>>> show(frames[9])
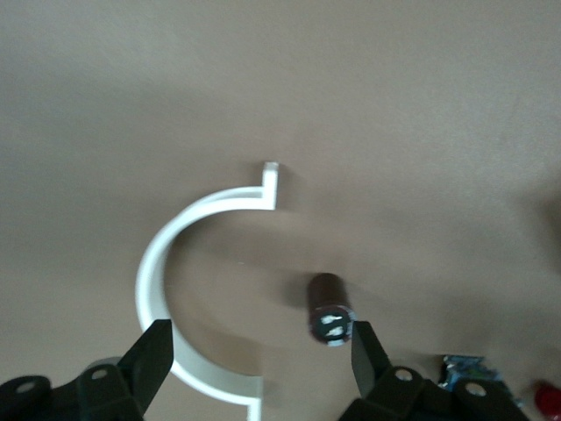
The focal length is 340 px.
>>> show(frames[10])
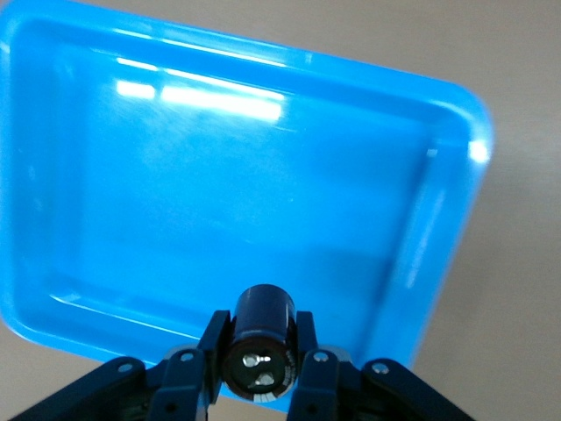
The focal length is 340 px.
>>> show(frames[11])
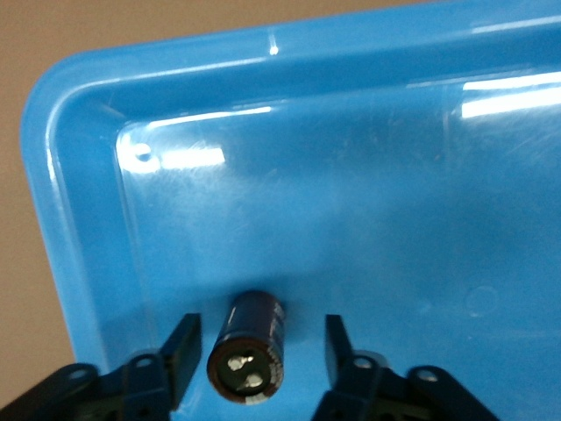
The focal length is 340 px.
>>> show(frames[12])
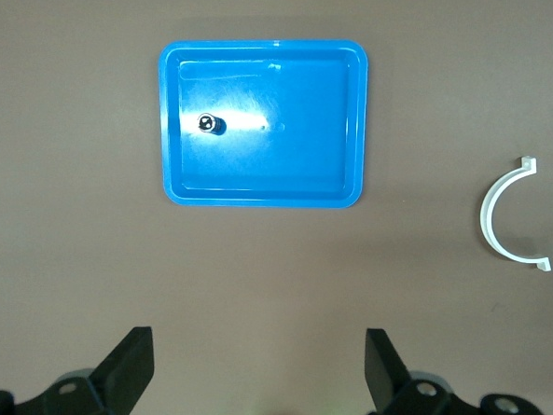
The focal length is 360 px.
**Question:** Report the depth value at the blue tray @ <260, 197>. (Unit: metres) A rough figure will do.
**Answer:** 0.62

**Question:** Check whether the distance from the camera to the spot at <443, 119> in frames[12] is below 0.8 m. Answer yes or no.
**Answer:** yes

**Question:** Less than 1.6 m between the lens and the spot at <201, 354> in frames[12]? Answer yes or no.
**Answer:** yes

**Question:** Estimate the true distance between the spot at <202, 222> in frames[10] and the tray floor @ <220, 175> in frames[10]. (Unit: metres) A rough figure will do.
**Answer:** 0.04

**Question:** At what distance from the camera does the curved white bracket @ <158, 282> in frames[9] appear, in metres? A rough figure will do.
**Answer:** 0.24

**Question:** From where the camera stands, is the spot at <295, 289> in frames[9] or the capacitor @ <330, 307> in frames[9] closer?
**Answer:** capacitor @ <330, 307> in frames[9]

